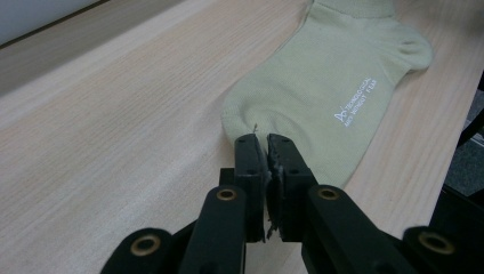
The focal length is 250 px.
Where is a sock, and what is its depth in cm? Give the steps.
Position in the image: (312, 97)
Edges: (280, 49), (381, 119)
Span in the image = √((381 − 280)² + (119 − 49)²) = 123 px
Physical span ≈ 7.9 cm
Distance = focal length × physical span ÷ span in the image = 250 × 7.9 ÷ 123 = 16.1 cm
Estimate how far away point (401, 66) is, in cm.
17.5
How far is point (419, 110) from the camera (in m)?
0.166
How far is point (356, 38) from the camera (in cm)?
18.3
